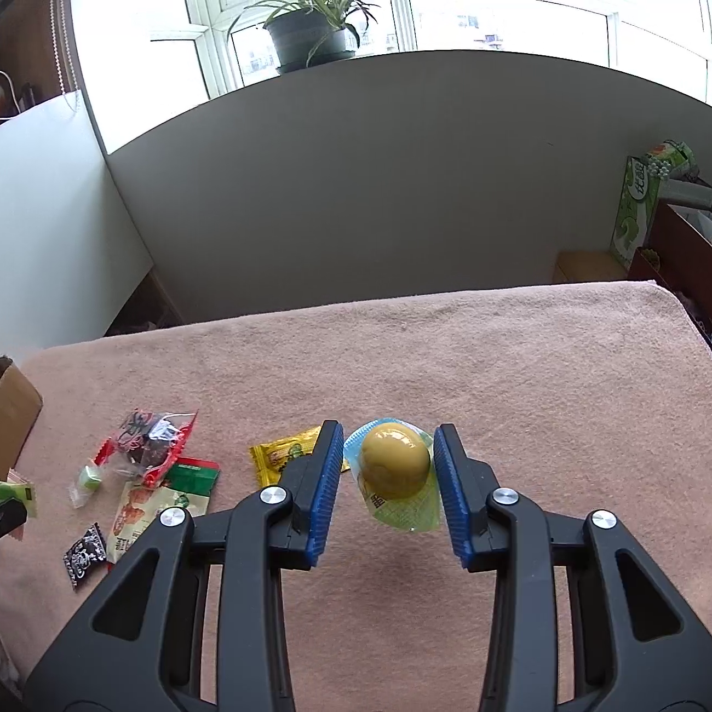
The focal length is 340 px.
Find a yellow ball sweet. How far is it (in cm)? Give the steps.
Position in the image: (393, 458)
Endpoints: (359, 460), (429, 460)
Apparent span = 429 − 359 = 70 px
Real span ≈ 2.4 cm
Depth = focal length × real span / apparent span = 340 × 2.4 / 70 = 11.7 cm
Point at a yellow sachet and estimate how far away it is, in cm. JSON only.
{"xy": [271, 458], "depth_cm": 15.7}
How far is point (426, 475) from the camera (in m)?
0.111
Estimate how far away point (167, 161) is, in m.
0.510
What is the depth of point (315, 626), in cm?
10.5
